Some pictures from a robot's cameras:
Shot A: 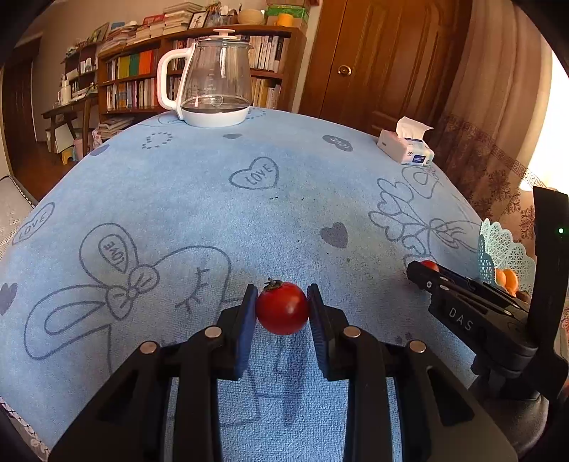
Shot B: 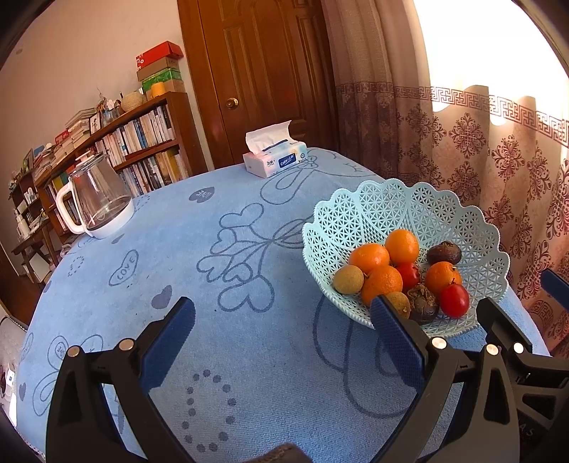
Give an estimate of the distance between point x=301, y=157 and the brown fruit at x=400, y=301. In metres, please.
0.428
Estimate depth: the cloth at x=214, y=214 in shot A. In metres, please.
0.207
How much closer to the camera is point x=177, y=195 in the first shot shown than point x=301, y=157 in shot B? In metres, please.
0.280
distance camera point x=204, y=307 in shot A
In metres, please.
0.139
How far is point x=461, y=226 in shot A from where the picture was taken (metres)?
0.292
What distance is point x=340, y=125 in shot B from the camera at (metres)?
0.980
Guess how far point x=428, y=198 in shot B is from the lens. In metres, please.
0.235
